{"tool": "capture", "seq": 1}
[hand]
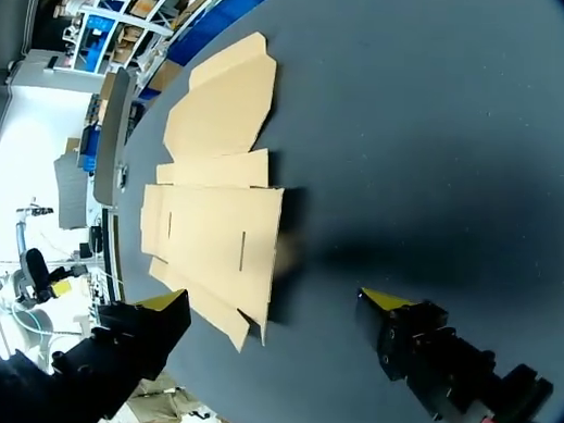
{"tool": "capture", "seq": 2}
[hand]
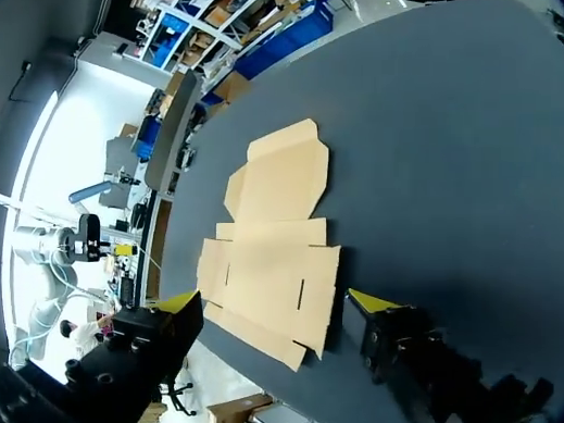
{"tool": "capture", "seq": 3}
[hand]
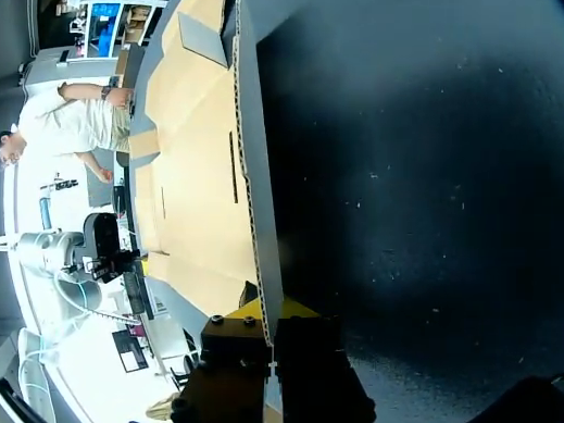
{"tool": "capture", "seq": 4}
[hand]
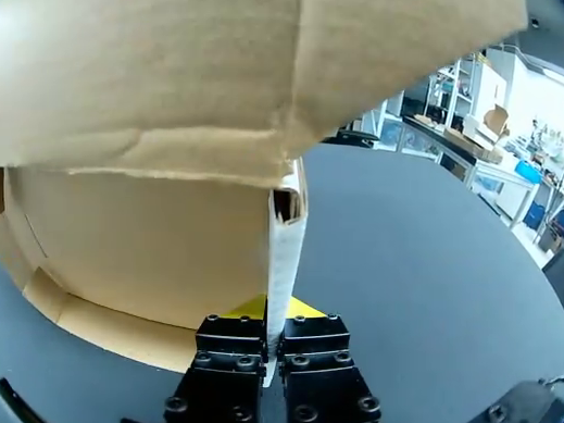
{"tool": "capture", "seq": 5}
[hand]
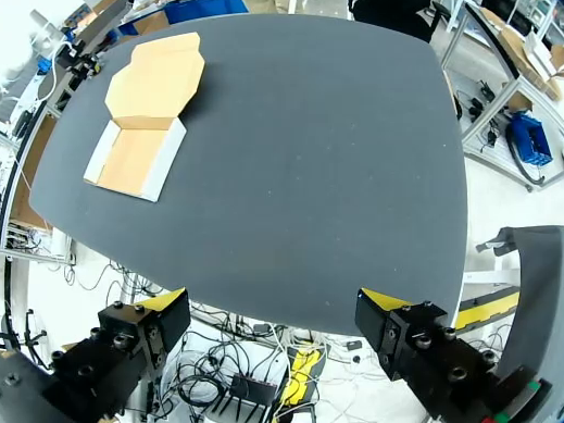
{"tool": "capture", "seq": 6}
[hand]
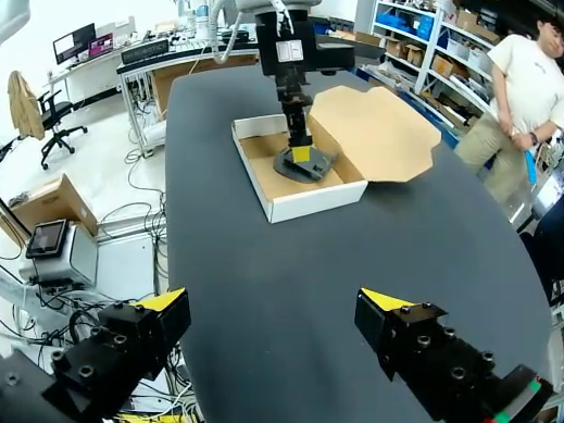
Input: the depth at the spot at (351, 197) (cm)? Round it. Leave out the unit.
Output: 31
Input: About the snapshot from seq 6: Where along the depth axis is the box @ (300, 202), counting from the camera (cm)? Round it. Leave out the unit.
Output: 28
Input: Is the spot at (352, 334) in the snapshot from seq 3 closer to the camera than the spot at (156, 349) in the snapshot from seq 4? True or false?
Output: true
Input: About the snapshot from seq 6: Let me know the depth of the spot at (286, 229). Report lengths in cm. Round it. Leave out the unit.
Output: 28
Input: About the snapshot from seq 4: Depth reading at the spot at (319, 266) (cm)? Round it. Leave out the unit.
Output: 21
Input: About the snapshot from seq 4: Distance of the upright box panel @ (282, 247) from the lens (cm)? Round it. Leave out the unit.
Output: 6
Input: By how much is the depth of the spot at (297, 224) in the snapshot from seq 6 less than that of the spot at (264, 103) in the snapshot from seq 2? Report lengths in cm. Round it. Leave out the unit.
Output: 23
